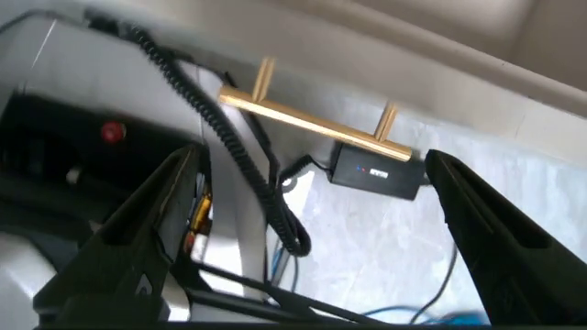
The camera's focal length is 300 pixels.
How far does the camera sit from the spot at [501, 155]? around 70.2 cm
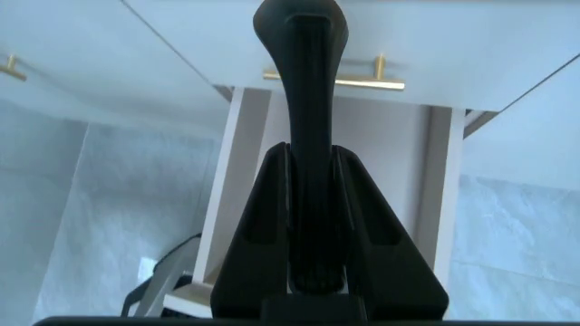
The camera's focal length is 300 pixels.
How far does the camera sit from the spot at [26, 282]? around 106.6 cm
